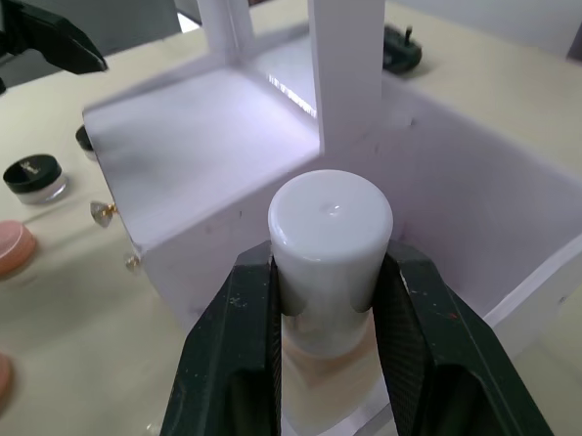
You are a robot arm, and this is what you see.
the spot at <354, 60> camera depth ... 0.175 m
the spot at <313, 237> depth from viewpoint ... 0.076 m
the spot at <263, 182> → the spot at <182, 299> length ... 0.083 m
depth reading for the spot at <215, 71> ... 0.308 m
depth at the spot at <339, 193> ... 0.085 m
